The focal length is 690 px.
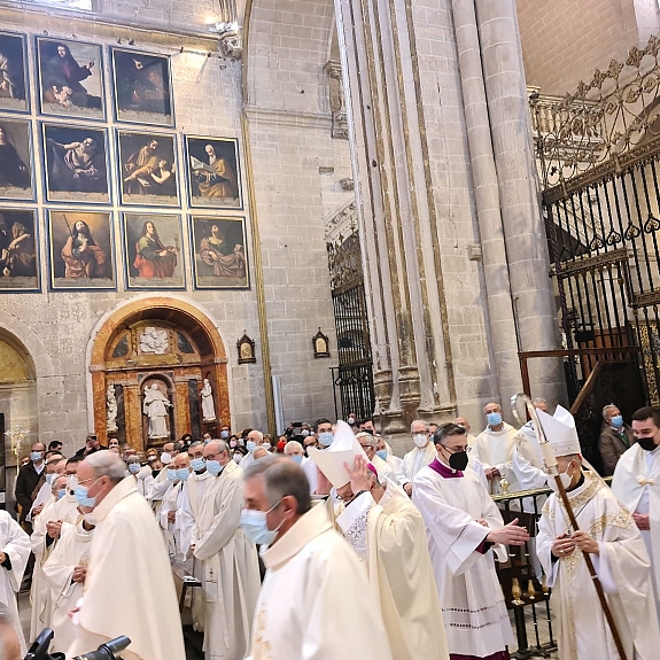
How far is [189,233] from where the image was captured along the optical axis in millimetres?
16959

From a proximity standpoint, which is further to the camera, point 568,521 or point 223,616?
point 223,616

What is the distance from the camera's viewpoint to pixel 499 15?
10.5 metres

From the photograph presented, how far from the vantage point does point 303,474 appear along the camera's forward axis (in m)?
2.40

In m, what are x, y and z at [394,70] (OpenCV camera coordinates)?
(0.98, -3.96, 10.53)

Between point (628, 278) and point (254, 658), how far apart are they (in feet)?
27.7

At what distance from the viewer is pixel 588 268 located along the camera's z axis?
9.65 m

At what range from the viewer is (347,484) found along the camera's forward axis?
3.60 m

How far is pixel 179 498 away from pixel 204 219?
35.8 feet

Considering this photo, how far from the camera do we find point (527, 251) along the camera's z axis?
10.1 m

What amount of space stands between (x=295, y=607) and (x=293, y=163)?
17.0m

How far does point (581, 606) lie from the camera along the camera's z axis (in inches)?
147

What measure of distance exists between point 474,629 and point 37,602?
397 centimetres

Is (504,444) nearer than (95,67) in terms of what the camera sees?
Yes

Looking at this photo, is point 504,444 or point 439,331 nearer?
point 504,444

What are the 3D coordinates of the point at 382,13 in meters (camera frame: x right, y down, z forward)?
(0.82, -4.92, 10.73)

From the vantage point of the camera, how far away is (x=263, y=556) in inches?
91.8

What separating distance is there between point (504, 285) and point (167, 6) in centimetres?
1285

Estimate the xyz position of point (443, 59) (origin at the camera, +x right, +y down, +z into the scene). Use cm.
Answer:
(174, -415, 1059)

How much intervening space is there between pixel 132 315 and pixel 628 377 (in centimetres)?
1092

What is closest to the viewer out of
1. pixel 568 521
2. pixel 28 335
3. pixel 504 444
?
pixel 568 521

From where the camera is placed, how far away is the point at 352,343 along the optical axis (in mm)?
17328

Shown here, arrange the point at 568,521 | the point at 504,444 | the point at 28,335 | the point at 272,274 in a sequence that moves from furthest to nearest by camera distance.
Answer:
the point at 272,274
the point at 28,335
the point at 504,444
the point at 568,521
